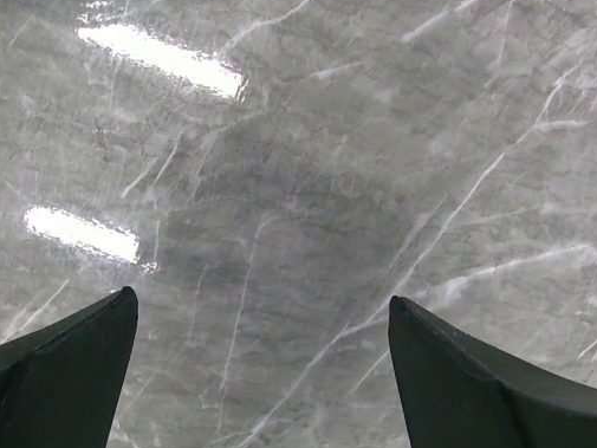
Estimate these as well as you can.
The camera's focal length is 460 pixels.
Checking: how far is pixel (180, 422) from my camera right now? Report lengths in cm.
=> Roughly 24.3 centimeters.
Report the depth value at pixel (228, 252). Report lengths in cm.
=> About 22.8 centimeters.
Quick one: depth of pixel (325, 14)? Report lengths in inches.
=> Roughly 8.4 inches from the viewpoint.
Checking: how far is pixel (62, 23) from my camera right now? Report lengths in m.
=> Around 0.195 meters.
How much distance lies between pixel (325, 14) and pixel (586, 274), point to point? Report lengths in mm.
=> About 204 millimeters apart.
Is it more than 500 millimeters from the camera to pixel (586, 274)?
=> no
